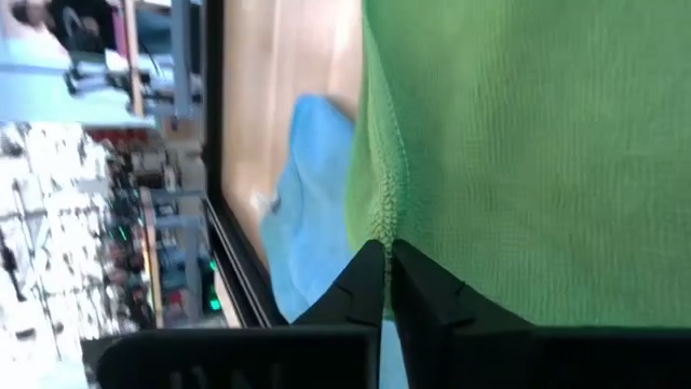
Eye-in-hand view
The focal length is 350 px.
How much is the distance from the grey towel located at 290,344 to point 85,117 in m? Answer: No grey towel in view
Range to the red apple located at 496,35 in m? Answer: Not in view
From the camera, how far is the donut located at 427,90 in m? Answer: Donut not visible
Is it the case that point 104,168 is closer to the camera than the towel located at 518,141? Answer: No
